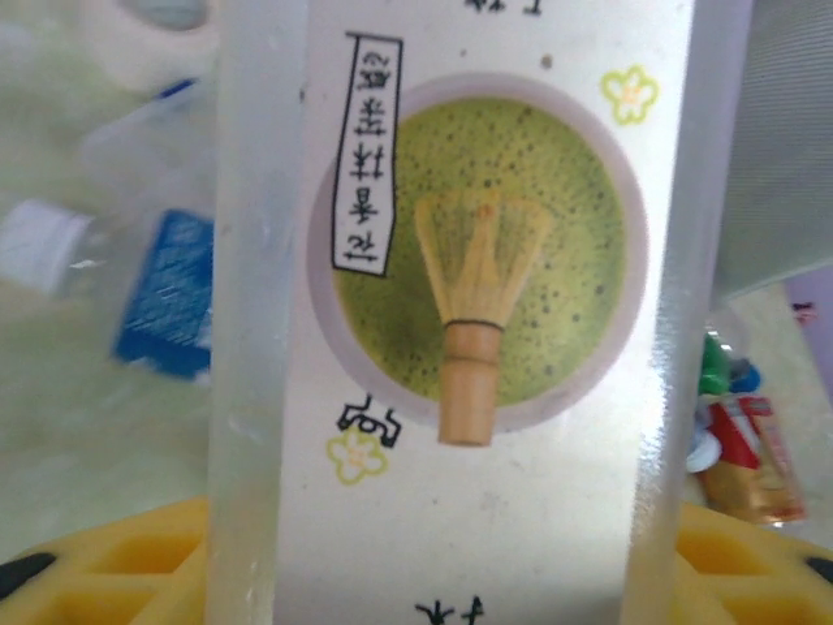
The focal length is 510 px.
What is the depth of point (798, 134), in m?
0.341
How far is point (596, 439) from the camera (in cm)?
5.5
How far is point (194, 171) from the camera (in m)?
0.252
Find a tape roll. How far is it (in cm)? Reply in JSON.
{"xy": [151, 44], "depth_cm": 23.9}
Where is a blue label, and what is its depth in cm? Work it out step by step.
Location: (163, 337)
Endpoints: (158, 370), (205, 219)
Size in pixels = √((205 - 158)² + (370 - 219)²) = 158 px
Physical size ≈ 5.7 cm
Distance = focal length × physical size / size in pixels = 510 × 5.7 / 158 = 18.4 cm
